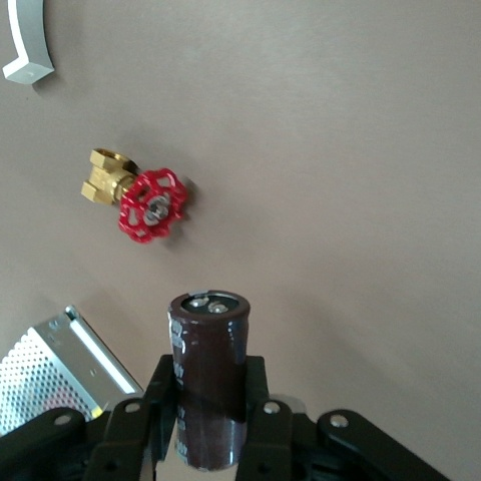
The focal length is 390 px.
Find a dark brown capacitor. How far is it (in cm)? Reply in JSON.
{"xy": [209, 346], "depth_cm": 13.2}
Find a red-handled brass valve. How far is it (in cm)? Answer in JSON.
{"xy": [147, 203], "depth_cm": 23.8}
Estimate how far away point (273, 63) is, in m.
0.238
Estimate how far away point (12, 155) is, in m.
0.315
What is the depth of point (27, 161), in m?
0.312
